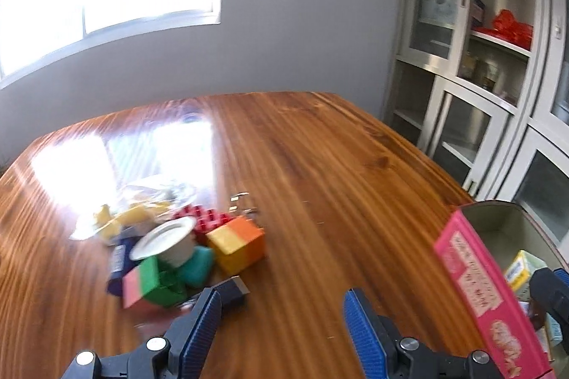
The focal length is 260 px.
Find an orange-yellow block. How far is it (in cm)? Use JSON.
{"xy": [237, 244], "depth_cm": 21.1}
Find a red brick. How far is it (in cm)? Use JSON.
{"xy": [204, 217], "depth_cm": 24.2}
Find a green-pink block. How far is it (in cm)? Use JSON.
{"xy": [147, 283], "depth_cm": 16.5}
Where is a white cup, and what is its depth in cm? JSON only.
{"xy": [166, 241], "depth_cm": 20.0}
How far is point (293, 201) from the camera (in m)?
0.308
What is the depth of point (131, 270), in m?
0.193
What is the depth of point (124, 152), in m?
0.391
